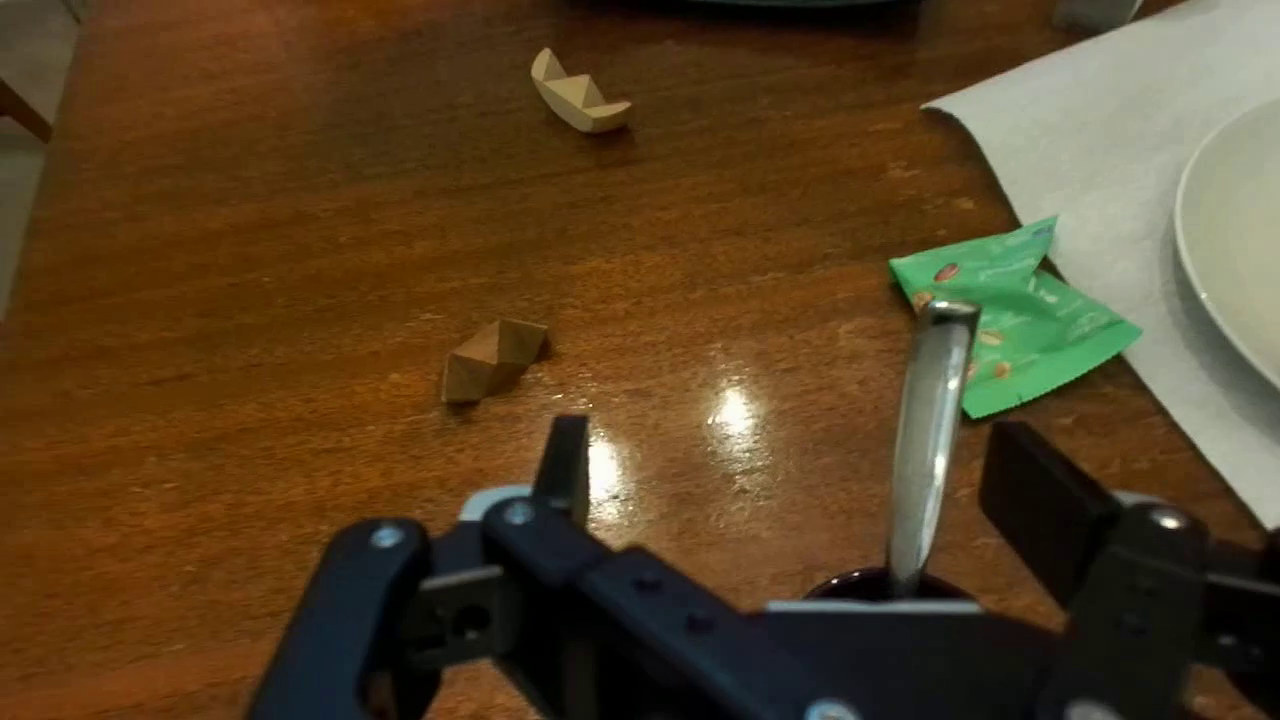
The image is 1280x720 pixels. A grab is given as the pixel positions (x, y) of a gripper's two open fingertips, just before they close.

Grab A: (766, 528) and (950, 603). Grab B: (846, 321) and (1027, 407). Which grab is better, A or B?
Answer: B

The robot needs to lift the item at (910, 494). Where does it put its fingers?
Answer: [[826, 414], [1027, 444]]

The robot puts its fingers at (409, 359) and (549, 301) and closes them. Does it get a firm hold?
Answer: No

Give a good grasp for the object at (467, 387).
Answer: [[426, 400], [565, 330]]

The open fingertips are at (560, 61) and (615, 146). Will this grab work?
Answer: Yes

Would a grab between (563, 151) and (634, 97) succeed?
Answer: Yes

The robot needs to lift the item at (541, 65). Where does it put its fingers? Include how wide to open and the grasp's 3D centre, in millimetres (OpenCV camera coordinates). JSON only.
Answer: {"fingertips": [[553, 130], [604, 88]], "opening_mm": 44, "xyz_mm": [-41, -158, 456]}

